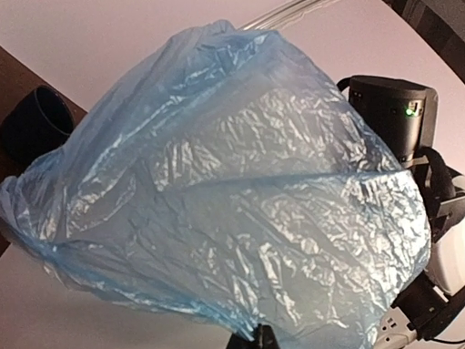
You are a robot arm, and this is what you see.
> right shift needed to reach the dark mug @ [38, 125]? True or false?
false
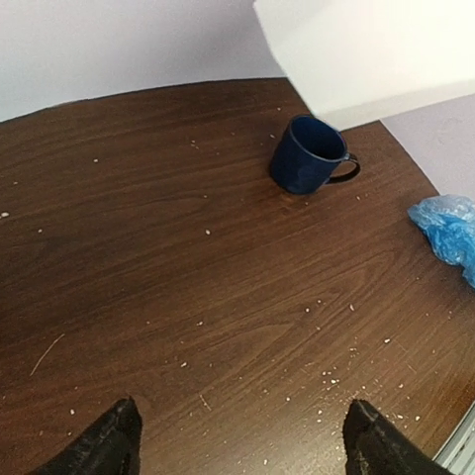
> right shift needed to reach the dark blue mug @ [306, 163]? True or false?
true
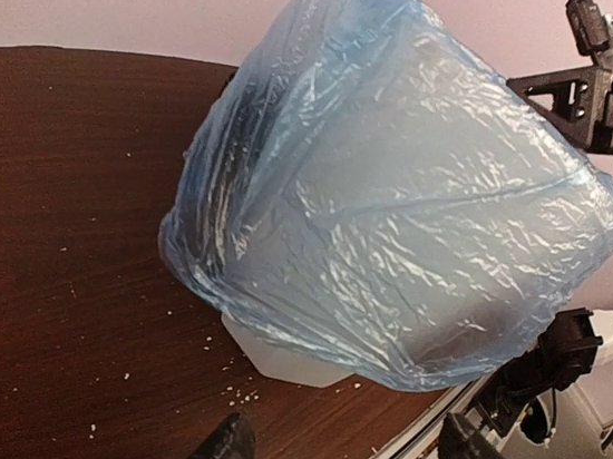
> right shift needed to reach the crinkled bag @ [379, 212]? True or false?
true
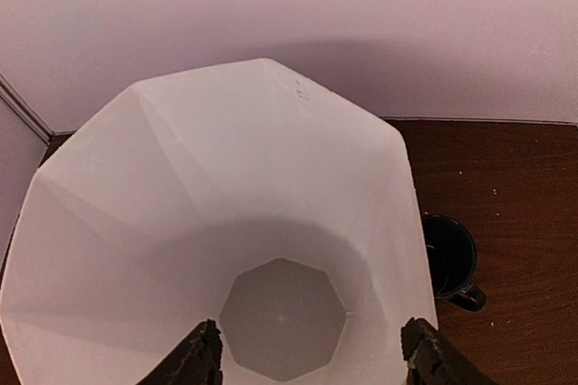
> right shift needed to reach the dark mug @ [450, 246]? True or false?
true
